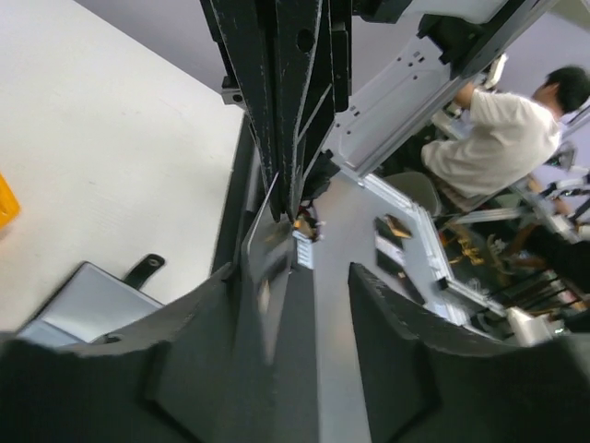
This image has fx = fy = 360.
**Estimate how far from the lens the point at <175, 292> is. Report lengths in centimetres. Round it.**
41 cm.

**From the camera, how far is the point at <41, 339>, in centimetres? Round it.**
29 cm.

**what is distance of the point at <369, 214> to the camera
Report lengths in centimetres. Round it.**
84 cm.

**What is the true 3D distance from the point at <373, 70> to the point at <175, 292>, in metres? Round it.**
0.67 m.

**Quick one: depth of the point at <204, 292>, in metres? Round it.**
0.11 m.

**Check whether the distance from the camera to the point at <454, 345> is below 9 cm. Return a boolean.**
True

